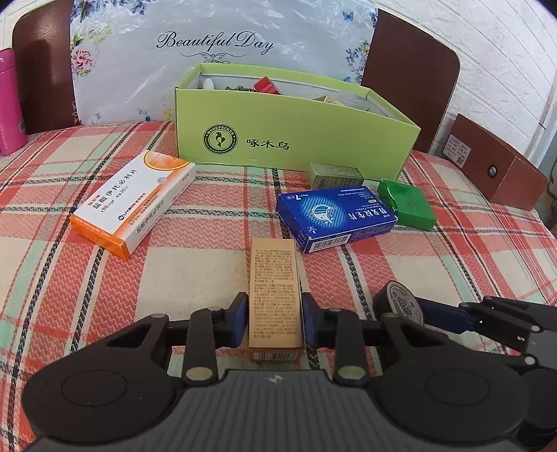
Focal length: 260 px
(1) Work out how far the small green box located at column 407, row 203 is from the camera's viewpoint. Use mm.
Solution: 265 millimetres
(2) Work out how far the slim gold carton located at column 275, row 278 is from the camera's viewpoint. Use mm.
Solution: 149 millimetres
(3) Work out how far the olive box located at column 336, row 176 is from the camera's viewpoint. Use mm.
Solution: 261 millimetres
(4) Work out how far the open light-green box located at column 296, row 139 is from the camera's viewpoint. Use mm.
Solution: 259 millimetres
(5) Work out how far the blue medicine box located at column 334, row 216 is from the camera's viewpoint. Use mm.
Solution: 218 millimetres
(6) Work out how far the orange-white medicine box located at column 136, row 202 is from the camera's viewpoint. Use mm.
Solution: 188 millimetres
